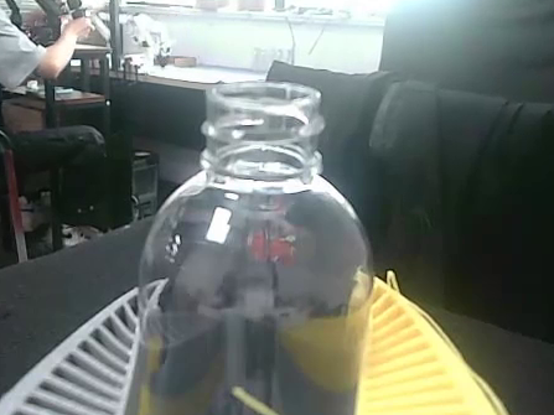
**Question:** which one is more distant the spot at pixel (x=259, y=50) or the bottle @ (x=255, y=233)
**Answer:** spot at pixel (x=259, y=50)

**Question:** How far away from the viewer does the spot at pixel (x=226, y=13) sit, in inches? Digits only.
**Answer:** 84.4

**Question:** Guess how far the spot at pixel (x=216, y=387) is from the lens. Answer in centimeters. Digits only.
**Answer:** 9.3

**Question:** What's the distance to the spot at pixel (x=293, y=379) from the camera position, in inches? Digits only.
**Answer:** 3.6

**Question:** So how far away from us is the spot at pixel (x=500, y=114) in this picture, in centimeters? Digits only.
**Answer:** 56.8

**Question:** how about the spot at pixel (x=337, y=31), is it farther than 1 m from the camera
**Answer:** yes

